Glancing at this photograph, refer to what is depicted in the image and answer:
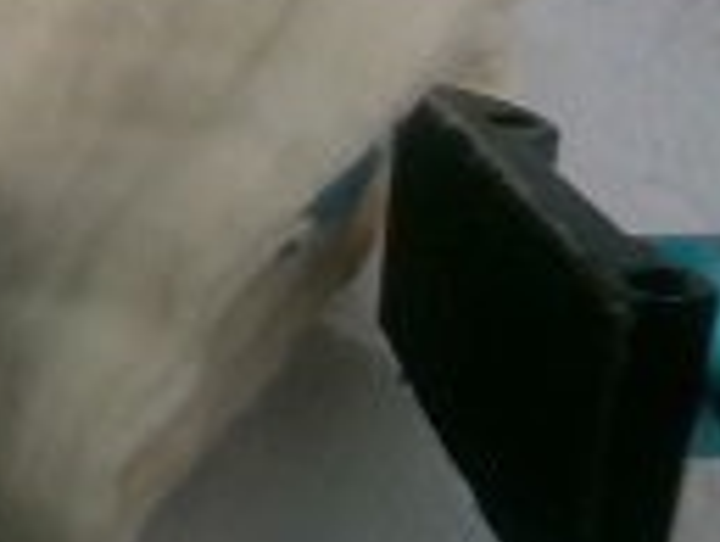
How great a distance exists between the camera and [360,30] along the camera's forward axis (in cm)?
9.7

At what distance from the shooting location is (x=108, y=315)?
88mm

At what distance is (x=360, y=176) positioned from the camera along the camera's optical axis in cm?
9.6

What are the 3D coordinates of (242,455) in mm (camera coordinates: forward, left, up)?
(111, 11, -16)

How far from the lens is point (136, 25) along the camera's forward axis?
98mm

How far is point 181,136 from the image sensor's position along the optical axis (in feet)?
0.307

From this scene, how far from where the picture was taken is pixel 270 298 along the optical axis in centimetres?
9.4

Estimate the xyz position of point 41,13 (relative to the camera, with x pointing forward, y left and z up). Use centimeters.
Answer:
(9.9, 2.7, 2.2)

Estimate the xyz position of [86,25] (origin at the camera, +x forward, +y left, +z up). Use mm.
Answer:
(99, 23, 20)

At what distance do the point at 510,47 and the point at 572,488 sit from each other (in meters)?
0.065

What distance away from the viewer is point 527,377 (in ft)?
0.256

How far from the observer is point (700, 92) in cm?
13.2

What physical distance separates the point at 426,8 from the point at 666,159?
0.039m

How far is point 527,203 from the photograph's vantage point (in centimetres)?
7.7
